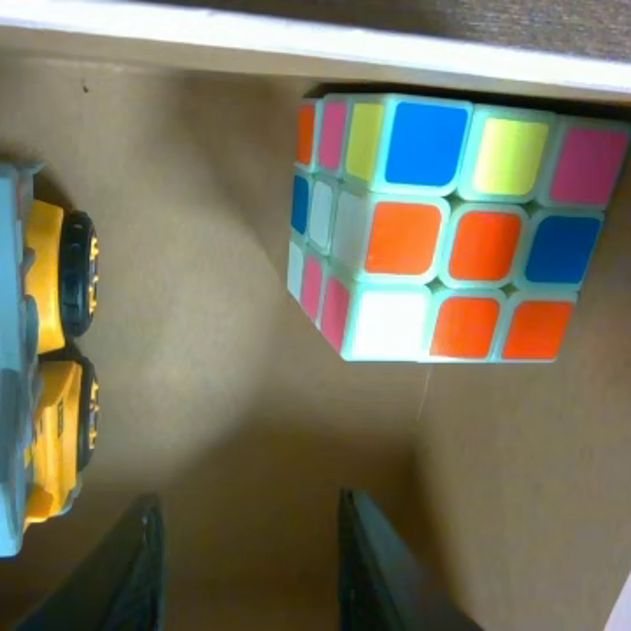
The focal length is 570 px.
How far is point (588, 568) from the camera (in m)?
0.132
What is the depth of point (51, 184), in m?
0.158
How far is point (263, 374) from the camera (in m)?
0.192
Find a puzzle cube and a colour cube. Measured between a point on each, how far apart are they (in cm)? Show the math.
Puzzle cube: pixel (389, 226), depth: about 12.2 cm
Colour cube: pixel (456, 190), depth: about 12.1 cm
Offset in the image plane: about 1.6 cm
Depth offset = 12.2 - 12.1 = 0.1 cm
Total distance = sqrt(offset in the image plane^2 + depth offset^2) = sqrt(1.6^2 + 0.1^2) = 1.6 cm
